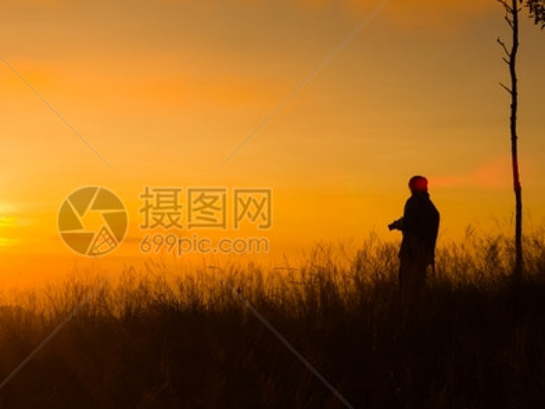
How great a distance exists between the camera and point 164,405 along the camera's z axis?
20.8ft

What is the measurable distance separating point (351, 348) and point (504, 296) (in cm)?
334

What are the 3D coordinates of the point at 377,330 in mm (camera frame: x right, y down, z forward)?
(1075, 1309, 8444)

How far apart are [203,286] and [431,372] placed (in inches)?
170

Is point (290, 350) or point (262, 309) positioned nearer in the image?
point (290, 350)

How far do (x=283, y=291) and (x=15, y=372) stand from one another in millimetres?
4319

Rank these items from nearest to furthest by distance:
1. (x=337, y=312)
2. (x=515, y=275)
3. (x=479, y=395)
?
(x=479, y=395)
(x=337, y=312)
(x=515, y=275)

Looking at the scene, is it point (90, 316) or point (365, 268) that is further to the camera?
point (365, 268)

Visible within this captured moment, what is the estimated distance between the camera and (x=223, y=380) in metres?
6.81

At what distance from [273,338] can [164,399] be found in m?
2.01

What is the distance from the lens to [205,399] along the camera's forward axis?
6.60m

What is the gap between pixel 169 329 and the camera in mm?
8865

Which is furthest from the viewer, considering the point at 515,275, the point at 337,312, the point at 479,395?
the point at 515,275

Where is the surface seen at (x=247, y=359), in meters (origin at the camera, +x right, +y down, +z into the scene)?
(-0.24, 1.46, 7.52)

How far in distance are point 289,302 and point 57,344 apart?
3177mm

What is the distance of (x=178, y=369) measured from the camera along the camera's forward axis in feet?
24.3

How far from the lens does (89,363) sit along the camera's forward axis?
750 cm

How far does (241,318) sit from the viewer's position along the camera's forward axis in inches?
371

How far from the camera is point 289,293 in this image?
1067 cm

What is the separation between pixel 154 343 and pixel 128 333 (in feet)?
1.98

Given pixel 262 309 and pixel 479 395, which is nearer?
pixel 479 395

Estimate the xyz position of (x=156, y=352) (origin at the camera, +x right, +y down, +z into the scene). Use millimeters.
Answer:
(-1160, 1483, 7857)

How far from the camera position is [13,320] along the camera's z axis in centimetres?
975
